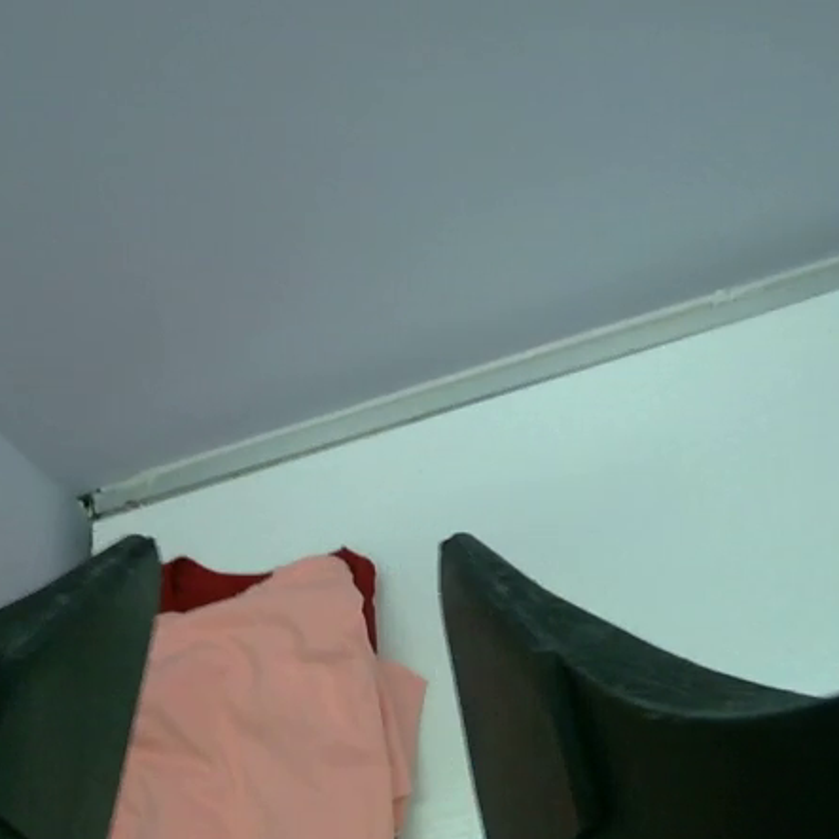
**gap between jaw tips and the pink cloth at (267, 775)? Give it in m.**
0.372

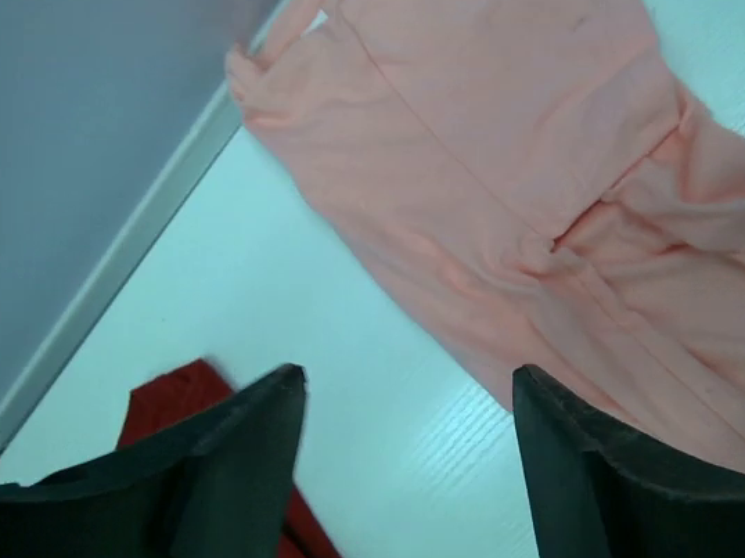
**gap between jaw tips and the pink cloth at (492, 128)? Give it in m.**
0.241

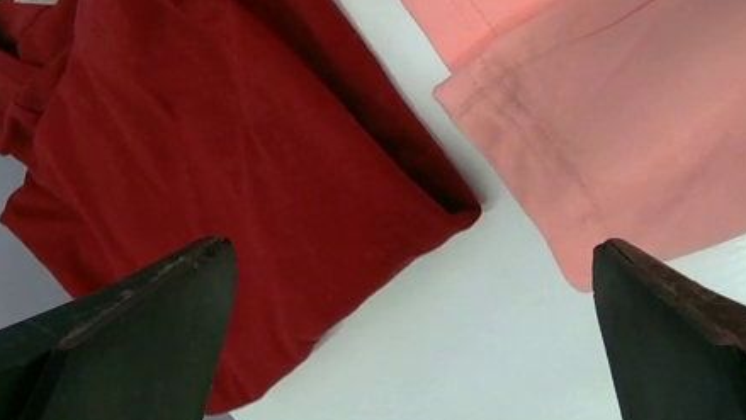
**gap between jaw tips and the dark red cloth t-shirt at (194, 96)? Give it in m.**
0.186

